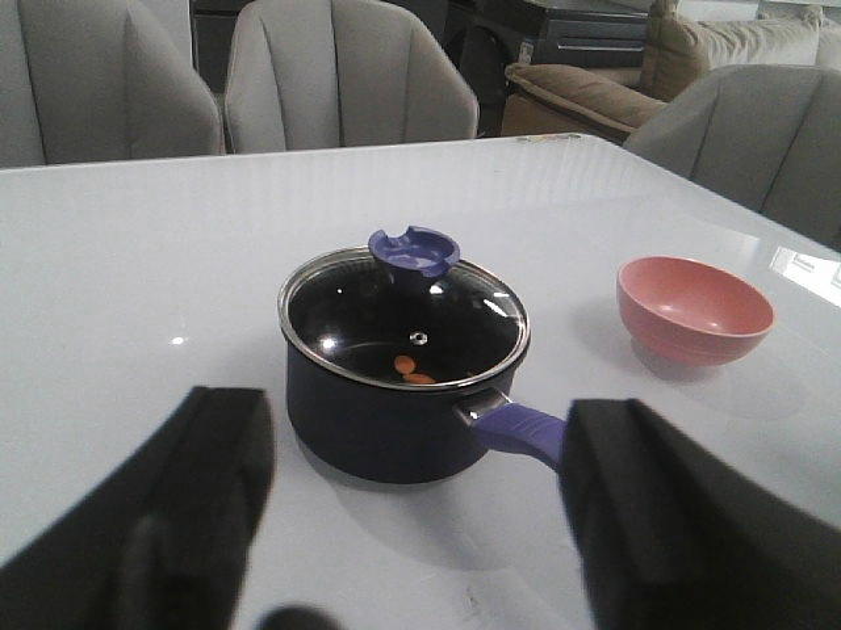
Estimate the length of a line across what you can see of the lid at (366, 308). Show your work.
Actual size ≈ 17.0 cm
Edge pixels: (279, 308), (522, 308)
Size in pixels = 522 - 279 = 243 px
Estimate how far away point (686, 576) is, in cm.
7.7
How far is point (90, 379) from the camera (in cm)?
48.5
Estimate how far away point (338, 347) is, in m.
0.522
